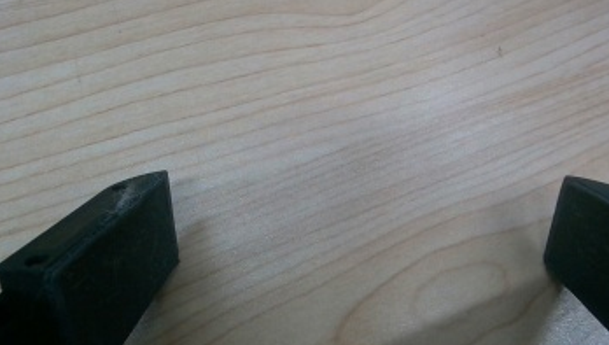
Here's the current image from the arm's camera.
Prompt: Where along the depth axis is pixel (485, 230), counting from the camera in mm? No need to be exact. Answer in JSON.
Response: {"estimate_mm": 97}

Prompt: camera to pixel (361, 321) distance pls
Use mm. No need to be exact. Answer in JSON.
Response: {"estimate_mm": 89}

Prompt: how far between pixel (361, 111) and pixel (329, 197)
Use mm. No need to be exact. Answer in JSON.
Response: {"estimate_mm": 29}

